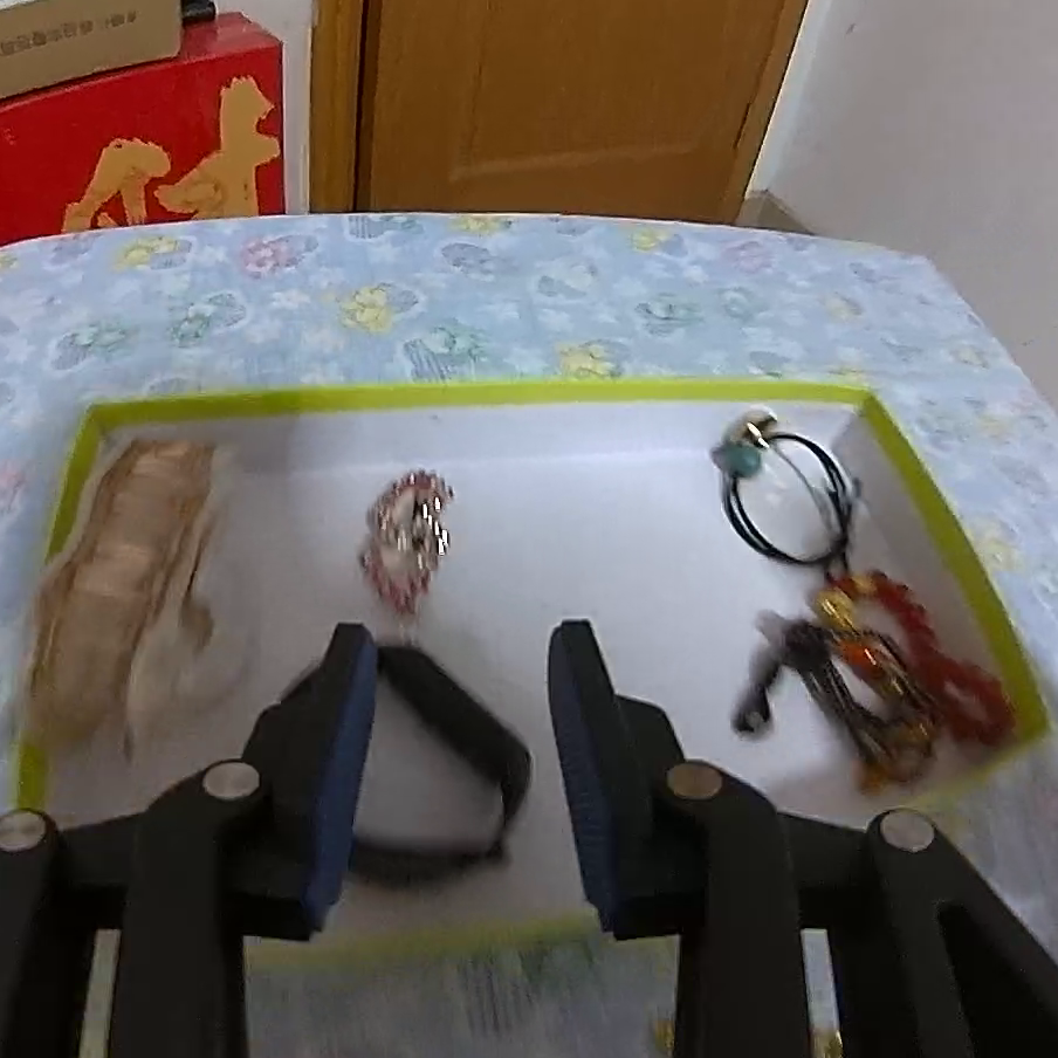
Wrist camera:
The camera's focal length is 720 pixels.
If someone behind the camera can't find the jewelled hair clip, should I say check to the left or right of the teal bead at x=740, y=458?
Left
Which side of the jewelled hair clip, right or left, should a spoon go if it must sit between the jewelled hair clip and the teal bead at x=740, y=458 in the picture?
Right
